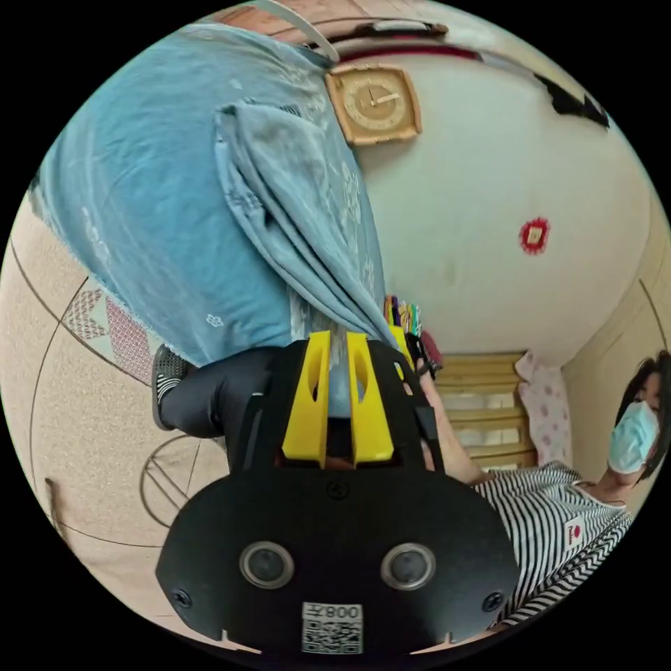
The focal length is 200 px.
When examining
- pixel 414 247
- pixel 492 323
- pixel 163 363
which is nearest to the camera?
pixel 163 363

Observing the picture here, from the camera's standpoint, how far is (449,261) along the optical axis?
1.201 metres

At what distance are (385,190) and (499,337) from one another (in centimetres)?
186.9

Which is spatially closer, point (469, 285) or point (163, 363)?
point (163, 363)

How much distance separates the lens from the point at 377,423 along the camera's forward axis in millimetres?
72

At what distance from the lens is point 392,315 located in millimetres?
1372

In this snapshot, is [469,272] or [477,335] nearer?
[469,272]

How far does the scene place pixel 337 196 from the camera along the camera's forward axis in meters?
0.518

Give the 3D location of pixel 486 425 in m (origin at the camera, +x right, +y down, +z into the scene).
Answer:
(1.548, 0.887, 1.643)

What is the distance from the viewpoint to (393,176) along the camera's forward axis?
0.833 metres

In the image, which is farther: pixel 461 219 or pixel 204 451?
pixel 461 219

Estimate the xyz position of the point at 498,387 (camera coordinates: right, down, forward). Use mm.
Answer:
(1765, 512, 1743)

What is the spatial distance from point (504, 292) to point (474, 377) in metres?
1.011

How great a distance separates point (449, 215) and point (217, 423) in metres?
1.403

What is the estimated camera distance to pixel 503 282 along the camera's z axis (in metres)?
1.198

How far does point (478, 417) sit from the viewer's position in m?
1.686

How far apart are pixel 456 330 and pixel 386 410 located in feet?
6.848

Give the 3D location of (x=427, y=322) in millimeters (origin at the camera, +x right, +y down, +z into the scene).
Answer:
(841, -182, 1789)

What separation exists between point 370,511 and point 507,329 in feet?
7.693

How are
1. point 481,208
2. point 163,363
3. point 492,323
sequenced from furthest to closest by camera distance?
point 492,323
point 481,208
point 163,363

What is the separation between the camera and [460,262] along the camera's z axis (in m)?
1.185

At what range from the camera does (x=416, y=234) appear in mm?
1104

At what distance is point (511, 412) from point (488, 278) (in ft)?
4.802
